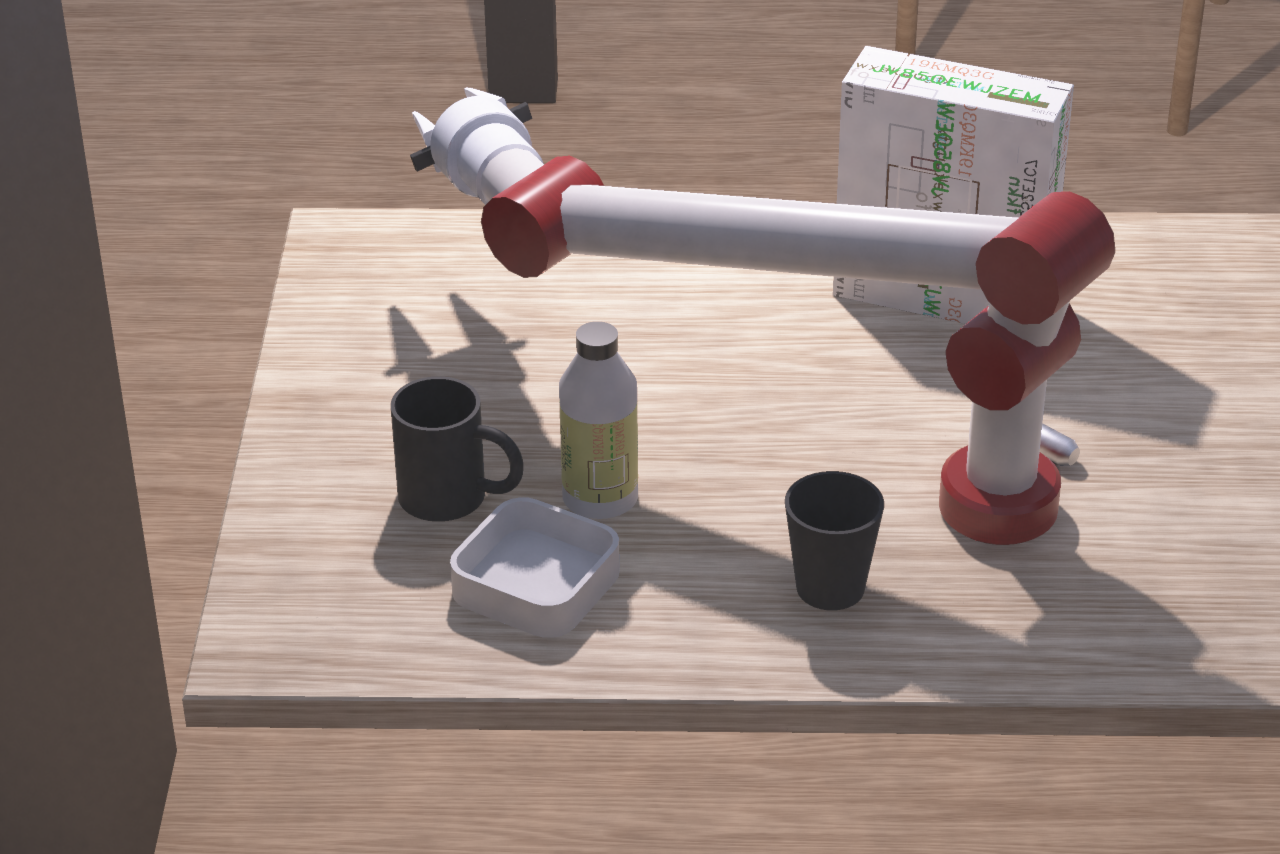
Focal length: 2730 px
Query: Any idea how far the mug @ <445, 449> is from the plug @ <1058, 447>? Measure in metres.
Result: Just about 0.46 meters.
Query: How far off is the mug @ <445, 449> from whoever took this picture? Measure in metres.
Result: Looks like 1.97 meters.
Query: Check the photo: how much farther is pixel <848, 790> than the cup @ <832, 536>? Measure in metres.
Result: The gap is 0.84 meters.
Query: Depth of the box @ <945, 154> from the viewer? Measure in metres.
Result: Its depth is about 2.11 meters.
